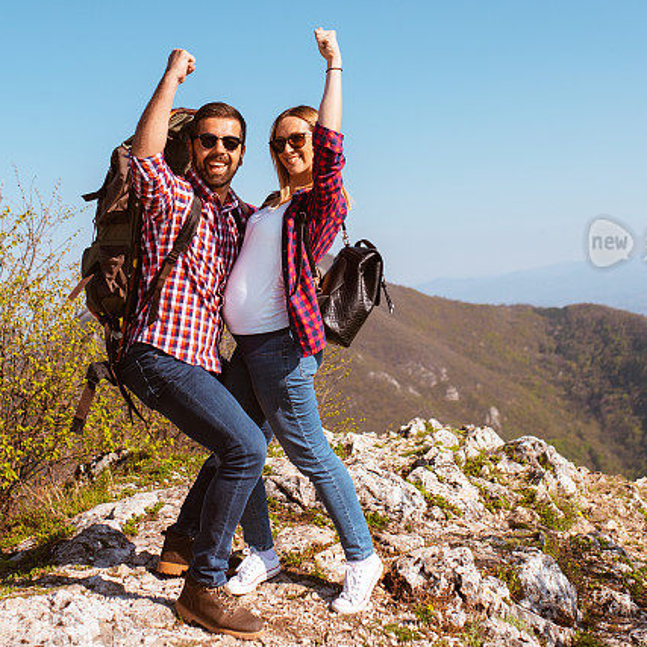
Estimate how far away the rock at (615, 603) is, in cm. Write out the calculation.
Edge pixels: (592, 597), (639, 610)
Physical size ≈ 34.2 cm
Size in the image = √((639 - 592)² + (610 - 597)²) = 49 px
Focal length ≈ 740 px
Depth = focal length · physical size / size in the image = 740 · 34.2 / 49 = 516.5 cm
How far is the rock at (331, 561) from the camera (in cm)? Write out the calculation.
Edge pixels: (335, 544), (335, 583)
Physical size ≈ 26.8 cm
Size in the image = 583 - 544 = 39 px
Depth = focal length · physical size / size in the image = 740 · 26.8 / 39 = 508.5 cm
